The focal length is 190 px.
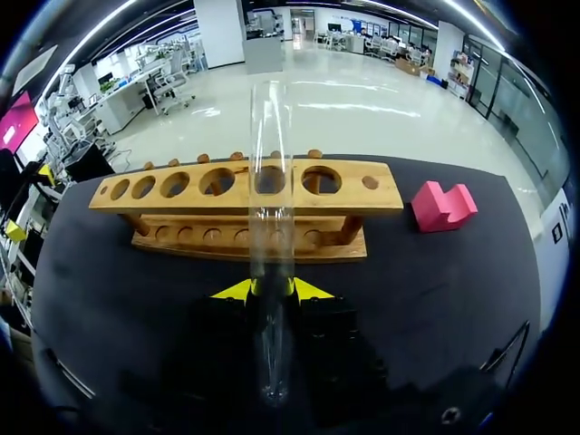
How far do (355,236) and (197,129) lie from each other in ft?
7.074

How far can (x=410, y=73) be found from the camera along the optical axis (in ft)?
11.543

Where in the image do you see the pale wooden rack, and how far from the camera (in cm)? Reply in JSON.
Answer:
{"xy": [243, 188], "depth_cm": 10.0}

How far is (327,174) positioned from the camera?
0.355 feet

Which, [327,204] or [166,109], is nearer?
[327,204]

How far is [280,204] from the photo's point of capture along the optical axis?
0.085 meters

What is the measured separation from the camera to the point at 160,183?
10.9 cm

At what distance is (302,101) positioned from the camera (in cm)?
210.1

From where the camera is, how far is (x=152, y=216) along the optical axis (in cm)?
17.6

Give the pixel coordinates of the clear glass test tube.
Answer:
[272, 182]

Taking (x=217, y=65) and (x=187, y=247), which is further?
(x=217, y=65)

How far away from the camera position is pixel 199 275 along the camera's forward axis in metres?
0.156

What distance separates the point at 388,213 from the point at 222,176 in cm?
9.9

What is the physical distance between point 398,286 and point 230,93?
2978 millimetres

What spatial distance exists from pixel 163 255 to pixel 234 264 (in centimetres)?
7.9

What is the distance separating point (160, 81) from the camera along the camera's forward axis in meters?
2.064

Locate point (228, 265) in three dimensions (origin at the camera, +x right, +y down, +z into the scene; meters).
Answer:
(-0.044, 0.048, 0.161)

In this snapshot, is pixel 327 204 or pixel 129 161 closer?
pixel 327 204

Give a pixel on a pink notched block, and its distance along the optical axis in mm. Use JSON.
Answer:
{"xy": [441, 207], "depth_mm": 138}

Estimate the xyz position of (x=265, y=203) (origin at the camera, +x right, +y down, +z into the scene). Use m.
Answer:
(-0.006, -0.003, 0.086)
